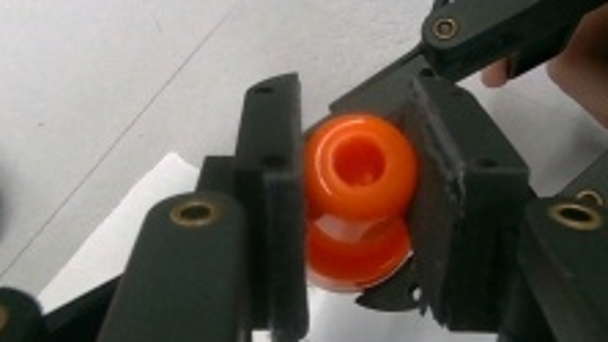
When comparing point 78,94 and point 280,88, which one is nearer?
point 280,88

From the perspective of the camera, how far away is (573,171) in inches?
8.80

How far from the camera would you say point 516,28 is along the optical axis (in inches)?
5.06

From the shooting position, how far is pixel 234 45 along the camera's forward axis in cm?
23.6

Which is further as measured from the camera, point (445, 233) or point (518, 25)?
point (518, 25)

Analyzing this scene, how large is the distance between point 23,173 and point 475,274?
155 mm

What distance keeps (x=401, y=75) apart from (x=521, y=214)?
0.06 metres

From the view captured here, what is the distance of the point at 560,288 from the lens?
0.07 m

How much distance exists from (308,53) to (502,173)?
0.17 metres

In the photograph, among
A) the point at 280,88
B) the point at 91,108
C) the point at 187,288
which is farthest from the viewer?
the point at 91,108

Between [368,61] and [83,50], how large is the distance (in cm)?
11.0

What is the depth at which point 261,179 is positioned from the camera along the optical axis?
84mm

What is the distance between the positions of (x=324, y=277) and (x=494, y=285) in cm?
3.5

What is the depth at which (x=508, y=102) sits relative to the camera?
0.24 m

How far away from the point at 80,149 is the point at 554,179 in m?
0.17

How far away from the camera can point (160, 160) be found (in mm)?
200

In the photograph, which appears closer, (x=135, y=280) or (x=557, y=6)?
(x=135, y=280)

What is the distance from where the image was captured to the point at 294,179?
8.4 cm

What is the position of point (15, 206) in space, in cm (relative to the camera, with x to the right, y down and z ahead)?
(-8.9, 1.1, 18.3)

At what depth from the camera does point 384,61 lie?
243 mm

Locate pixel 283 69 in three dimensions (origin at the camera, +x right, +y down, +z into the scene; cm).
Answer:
(-0.8, -3.9, 23.2)

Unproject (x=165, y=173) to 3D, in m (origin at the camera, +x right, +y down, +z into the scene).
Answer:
(-0.046, 0.001, 0.197)

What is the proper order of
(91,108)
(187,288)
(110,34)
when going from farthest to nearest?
(110,34) → (91,108) → (187,288)
